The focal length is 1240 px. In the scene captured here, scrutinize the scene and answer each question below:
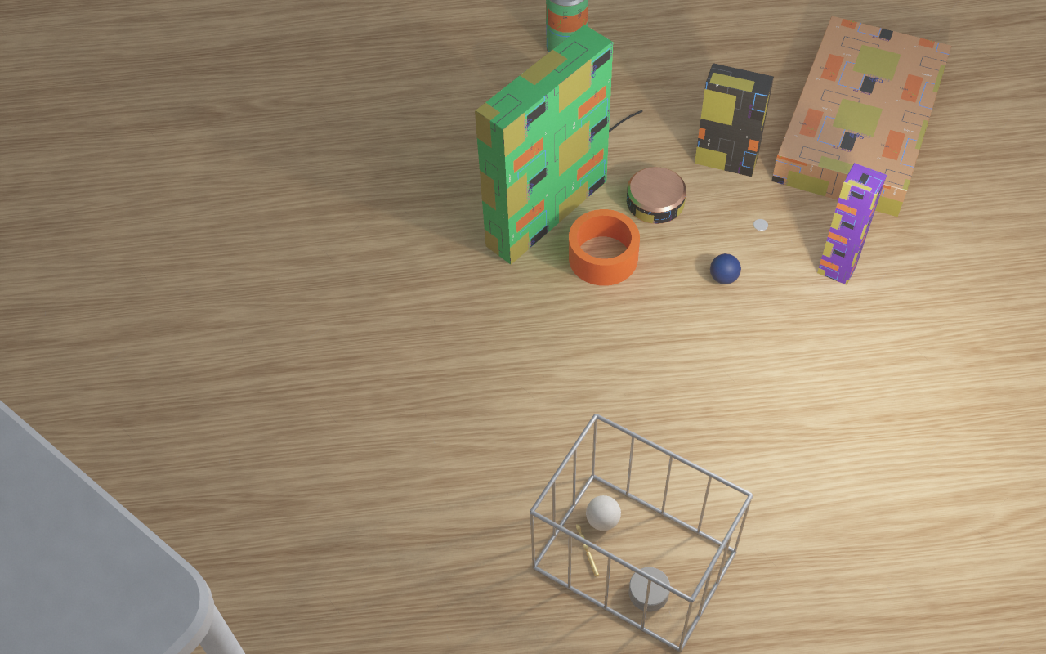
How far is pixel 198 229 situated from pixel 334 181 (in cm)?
21.1

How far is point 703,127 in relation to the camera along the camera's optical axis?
1.791 m

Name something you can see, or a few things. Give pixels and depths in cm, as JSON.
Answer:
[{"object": "can", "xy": [656, 194], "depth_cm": 178.3}]

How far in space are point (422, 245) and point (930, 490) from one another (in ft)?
2.512

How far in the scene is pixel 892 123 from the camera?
5.958ft

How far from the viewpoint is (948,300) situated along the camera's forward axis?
5.615ft

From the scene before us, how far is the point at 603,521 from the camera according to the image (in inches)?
59.16

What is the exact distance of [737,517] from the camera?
1365 mm

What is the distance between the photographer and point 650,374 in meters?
1.657

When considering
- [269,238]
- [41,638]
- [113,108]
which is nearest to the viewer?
[41,638]

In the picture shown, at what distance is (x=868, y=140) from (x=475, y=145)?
581 mm

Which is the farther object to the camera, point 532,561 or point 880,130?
point 880,130

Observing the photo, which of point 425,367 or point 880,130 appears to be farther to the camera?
point 880,130

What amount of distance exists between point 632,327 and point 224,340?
0.560 m

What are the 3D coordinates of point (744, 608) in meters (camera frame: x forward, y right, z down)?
(1.473, 0.263, 0.334)

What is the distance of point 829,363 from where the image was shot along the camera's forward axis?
5.445 feet

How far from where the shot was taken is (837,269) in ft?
5.622

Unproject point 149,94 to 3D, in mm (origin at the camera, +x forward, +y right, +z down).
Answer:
(1968, -592, -369)
